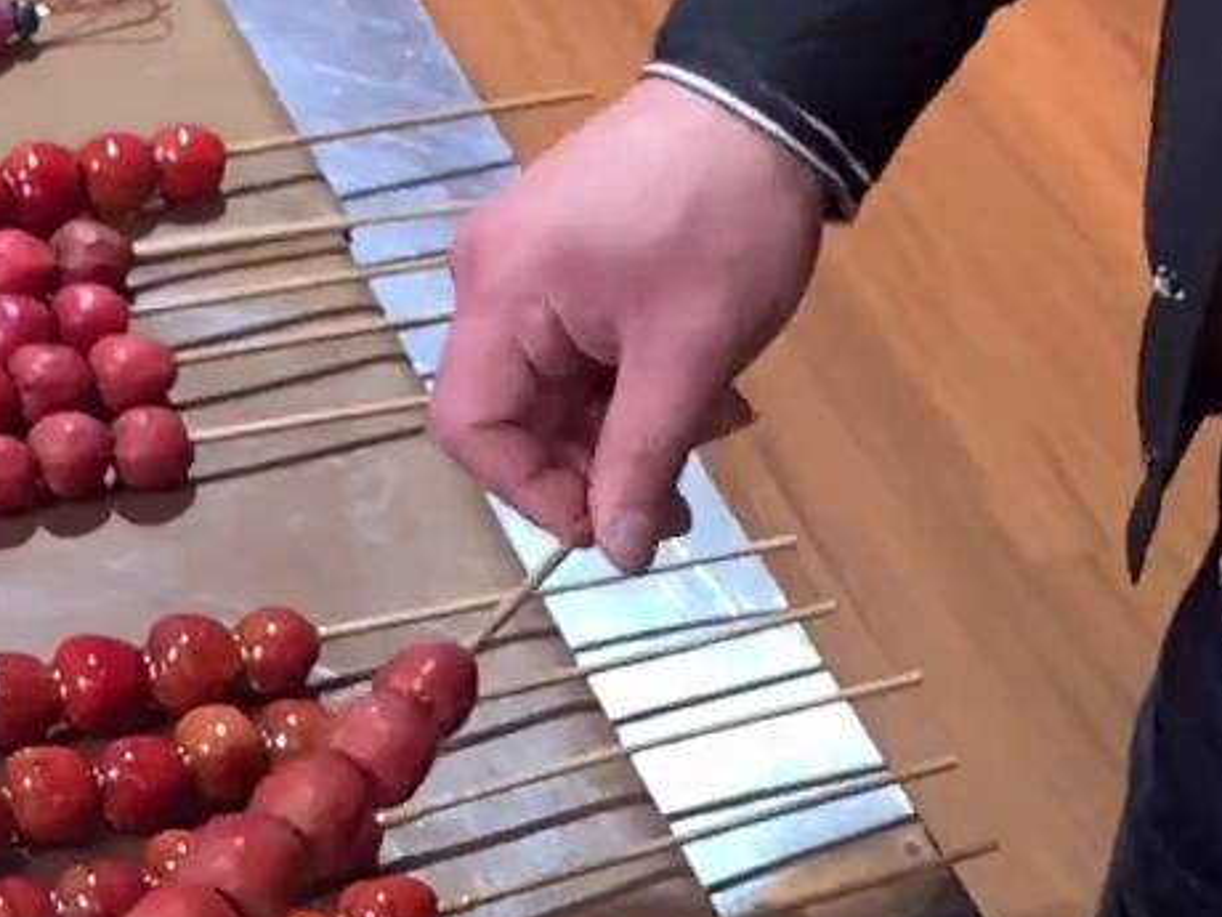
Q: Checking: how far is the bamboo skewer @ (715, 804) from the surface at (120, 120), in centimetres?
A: That's roughly 30.8cm.
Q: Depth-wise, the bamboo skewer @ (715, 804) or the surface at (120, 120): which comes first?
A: Looks like the bamboo skewer @ (715, 804).
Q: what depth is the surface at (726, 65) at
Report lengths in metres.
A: Close to 0.961m.
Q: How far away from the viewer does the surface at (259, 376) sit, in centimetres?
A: It's roughly 112.9cm from the lens.
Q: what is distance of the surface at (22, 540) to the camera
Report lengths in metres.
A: Close to 1.075m.
